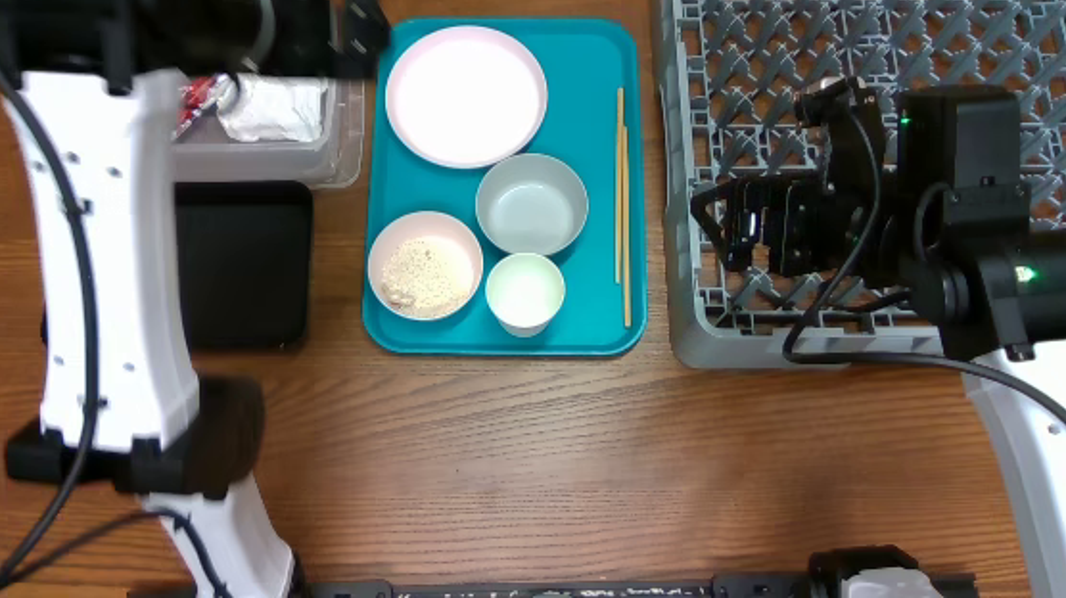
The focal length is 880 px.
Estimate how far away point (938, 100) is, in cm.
49.1
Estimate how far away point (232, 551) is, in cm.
58.3
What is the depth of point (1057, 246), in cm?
44.8
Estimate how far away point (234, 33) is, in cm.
48.4
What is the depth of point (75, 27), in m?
0.37
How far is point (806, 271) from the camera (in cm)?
60.6
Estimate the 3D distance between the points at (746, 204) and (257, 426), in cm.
35.0
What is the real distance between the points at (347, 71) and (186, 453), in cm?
24.8
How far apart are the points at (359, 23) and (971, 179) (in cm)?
36.4
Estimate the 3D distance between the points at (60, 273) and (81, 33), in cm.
11.0
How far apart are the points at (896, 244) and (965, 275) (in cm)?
8.3
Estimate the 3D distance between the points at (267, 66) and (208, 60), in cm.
5.3
